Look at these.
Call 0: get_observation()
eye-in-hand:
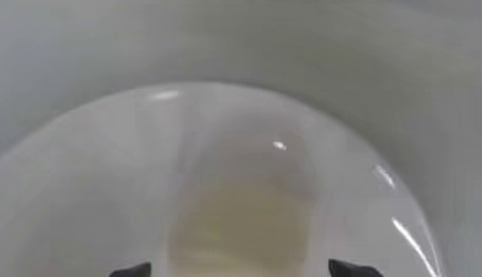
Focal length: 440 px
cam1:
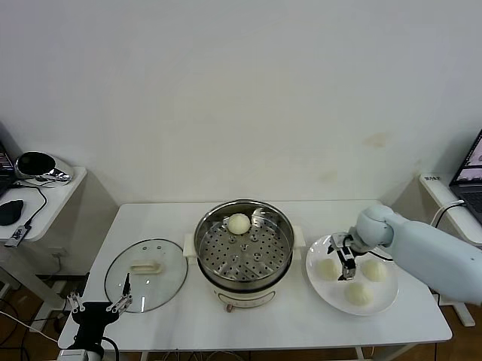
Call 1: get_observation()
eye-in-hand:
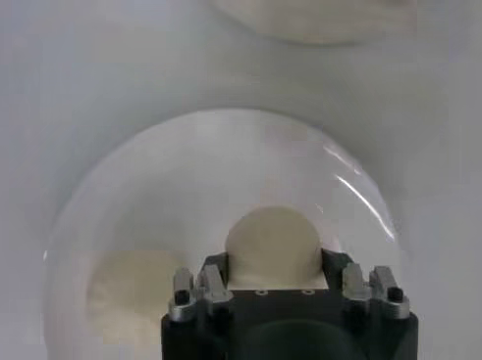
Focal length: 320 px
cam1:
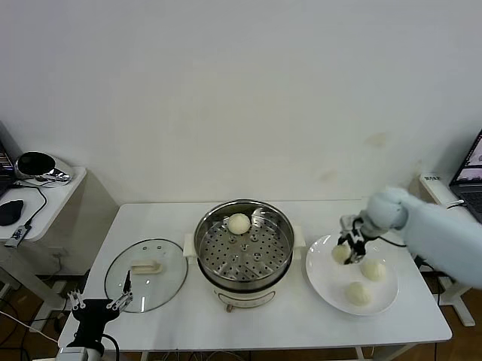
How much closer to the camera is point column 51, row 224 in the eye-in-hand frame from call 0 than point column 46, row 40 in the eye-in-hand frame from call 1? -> 6.2 cm.
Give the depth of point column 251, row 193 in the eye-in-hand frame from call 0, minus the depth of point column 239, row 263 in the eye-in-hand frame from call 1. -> 3.4 cm.
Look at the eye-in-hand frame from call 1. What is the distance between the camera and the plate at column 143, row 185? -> 28.9 cm.
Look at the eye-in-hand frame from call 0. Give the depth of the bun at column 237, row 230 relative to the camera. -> 25.6 cm.
